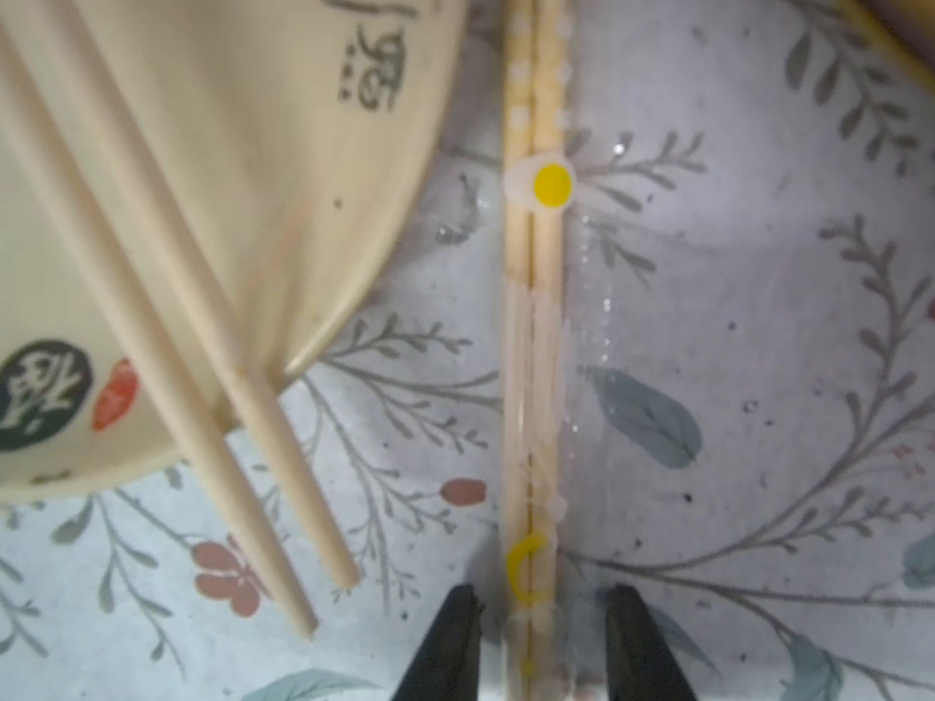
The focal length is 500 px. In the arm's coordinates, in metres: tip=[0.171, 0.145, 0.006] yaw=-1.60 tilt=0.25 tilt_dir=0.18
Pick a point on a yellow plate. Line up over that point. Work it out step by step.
Yellow plate: at (275, 12)
Going straight down, the gripper lands at: (545, 616)
Error right in the picture ≈ -0.038 m
Error up in the picture ≈ 0.096 m
Picture right, in the arm's axes = (cos(yaw), sin(yaw)) = (cos(-1.60), sin(-1.60)) = (-0.029, -1.000)
Picture up, in the arm's axes = (-sin(yaw), cos(yaw)) = (1.000, -0.029)
Move = error right · picture right + error up · picture up = -0.038 · (-0.029, -1.000) + 0.096 · (1.000, -0.029) = (0.097, 0.035) m
Goal = tip + move = (0.171, 0.145) + (0.097, 0.035) = (0.268, 0.180) m
Length of the move = √(0.097² + 0.035²) = 0.103 m
Lined up before the move (within 0.02 m)? 0.103 ≥ 0.02, so no
